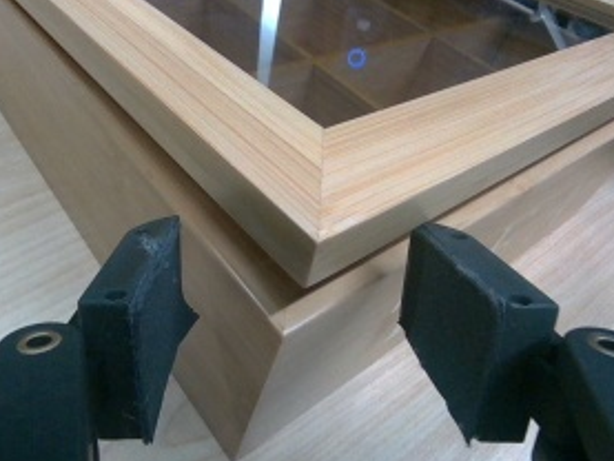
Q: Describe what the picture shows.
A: Two dark gripper fingers are positioned on either side of the corner of a wooden case with a glass-paned lid, resting on a light wood-grain surface.
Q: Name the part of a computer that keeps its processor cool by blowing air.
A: The cooling fan
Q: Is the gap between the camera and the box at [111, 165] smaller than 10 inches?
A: Yes.
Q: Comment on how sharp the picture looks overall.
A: Slightly soft and grainy
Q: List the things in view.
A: A wooden case with a glass-paned lid and inner compartments, two dark gripper fingers, and a light wood-grain surface.
